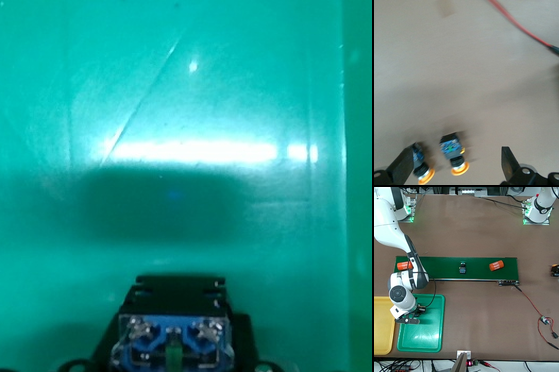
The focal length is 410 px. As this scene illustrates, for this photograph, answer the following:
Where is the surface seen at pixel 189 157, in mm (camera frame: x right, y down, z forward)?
(2, -11, 161)

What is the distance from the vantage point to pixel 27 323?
162mm

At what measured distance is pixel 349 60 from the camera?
0.16 metres

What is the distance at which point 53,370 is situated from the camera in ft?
0.53

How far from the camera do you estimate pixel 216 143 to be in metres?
0.16

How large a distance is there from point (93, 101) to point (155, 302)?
8.0 cm

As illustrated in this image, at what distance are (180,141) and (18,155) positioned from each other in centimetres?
6.2

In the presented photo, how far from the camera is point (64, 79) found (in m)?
0.16

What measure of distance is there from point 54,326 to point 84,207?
4.8 cm

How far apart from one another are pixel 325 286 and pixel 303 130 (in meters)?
0.06

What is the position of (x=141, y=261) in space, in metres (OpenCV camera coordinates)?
(-0.017, 0.029, 0.161)

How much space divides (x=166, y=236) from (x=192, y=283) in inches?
0.88

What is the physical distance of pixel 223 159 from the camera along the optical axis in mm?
161

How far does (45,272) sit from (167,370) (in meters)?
0.07

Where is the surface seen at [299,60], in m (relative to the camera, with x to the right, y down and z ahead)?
(0.045, -0.050, 0.159)

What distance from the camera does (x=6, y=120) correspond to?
0.529 ft

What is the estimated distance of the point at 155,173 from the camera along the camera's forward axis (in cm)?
16.1

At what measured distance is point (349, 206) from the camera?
0.16m
